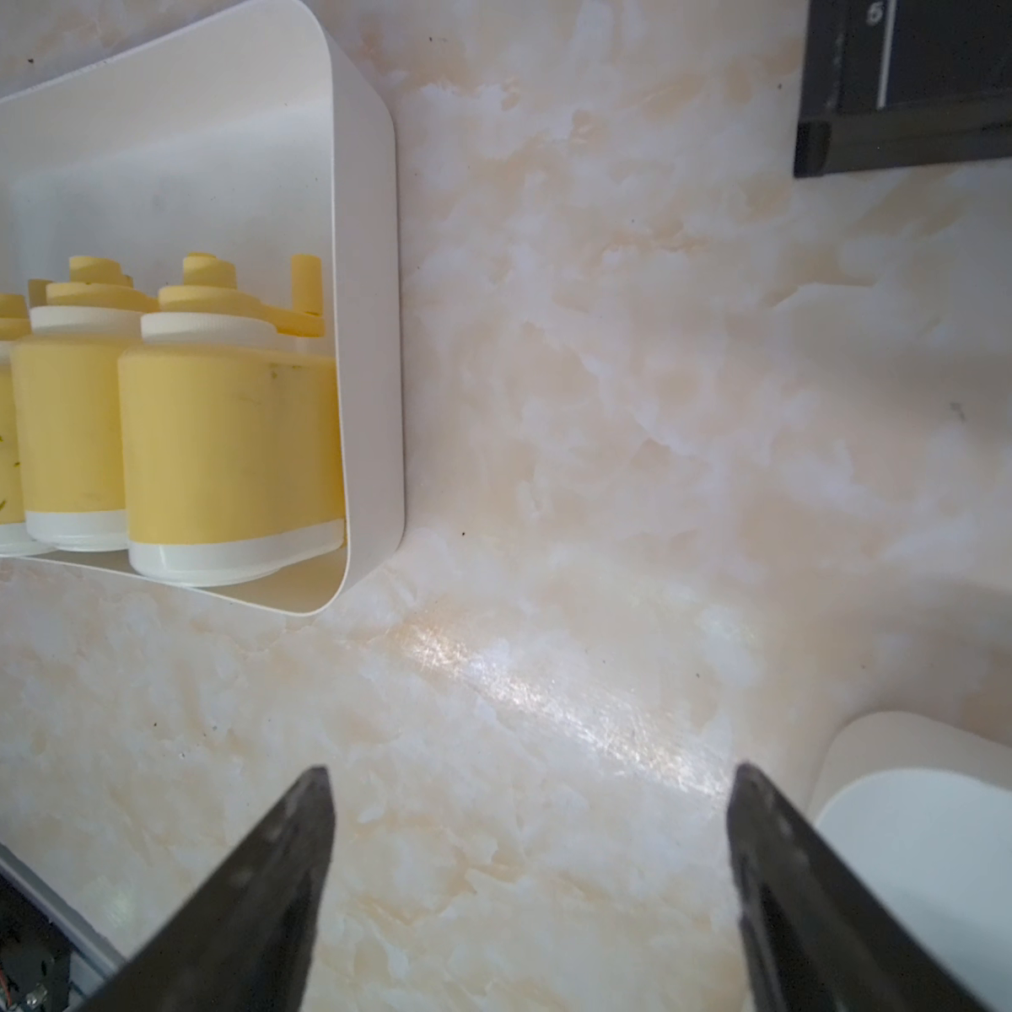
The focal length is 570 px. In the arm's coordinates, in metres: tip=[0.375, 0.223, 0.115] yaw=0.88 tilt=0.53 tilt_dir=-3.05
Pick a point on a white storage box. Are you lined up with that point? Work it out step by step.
White storage box: pixel (219, 142)
Spot straight below the gripper: (653, 622)
Gap right in the picture ≈ -0.189 m
Gap up in the picture ≈ 0.173 m
Picture right, in the arm's axes = (cos(yaw), sin(yaw)) = (cos(0.88), sin(0.88)) = (0.637, 0.771)
Picture up, in the arm's axes = (-sin(yaw), cos(yaw)) = (-0.771, 0.637)
Move = gap right × picture right + gap up × picture up = -0.189 × (0.637, 0.771) + 0.173 × (-0.771, 0.637) = (-0.254, -0.036) m
New position = tip + move = (0.375, 0.223) + (-0.254, -0.036) = (0.121, 0.187) m
Length of the move = √((-0.254)² + (-0.036)²) = 0.257 m
Lined up (within 0.02 m)? 0.257 ≥ 0.02, so no
